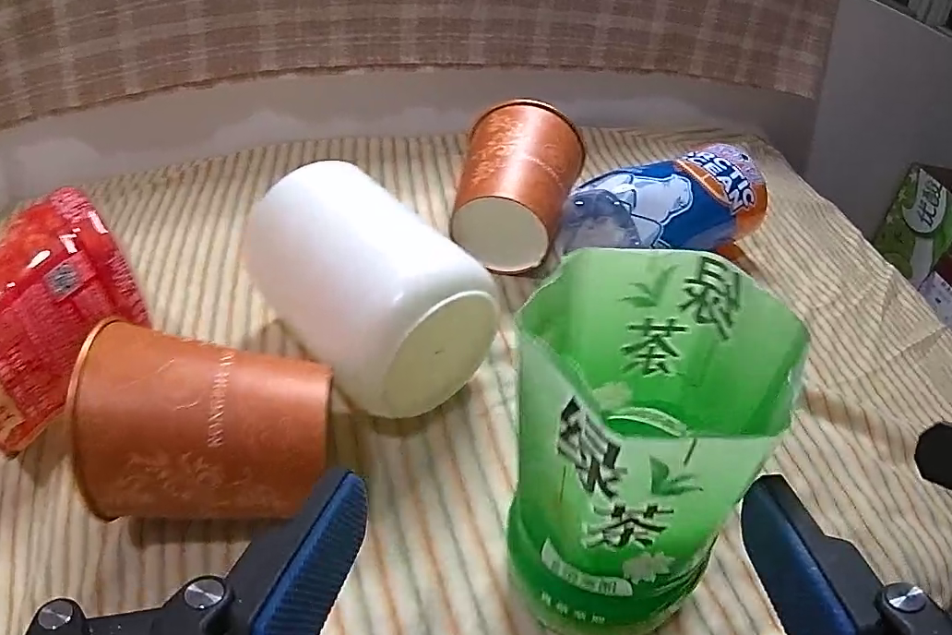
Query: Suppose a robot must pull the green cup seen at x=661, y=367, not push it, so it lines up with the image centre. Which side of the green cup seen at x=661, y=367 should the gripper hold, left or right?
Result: Left
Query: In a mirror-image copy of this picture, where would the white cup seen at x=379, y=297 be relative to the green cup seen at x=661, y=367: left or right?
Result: Right
